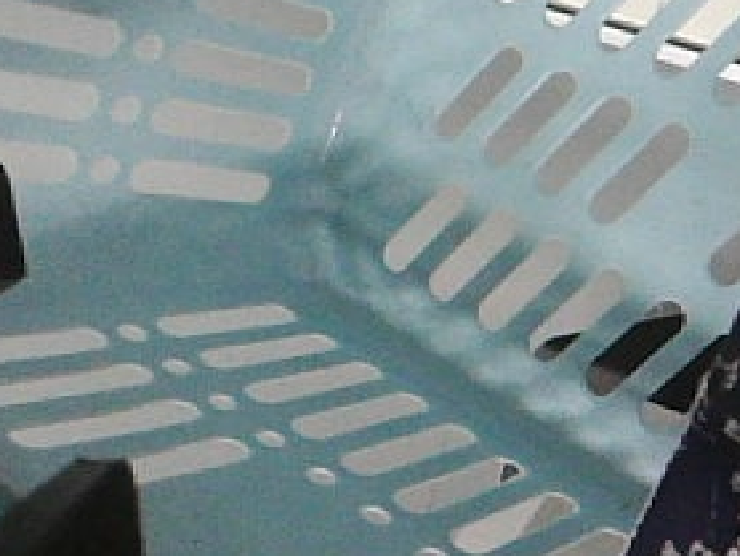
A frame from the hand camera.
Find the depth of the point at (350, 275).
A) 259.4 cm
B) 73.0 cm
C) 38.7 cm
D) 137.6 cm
C
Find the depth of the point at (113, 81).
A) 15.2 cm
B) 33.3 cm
B
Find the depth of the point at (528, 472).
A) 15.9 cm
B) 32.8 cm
B
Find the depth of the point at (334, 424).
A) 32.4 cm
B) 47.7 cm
A
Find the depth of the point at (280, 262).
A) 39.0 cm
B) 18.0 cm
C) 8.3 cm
A
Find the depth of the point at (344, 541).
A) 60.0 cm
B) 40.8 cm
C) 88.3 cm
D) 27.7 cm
D
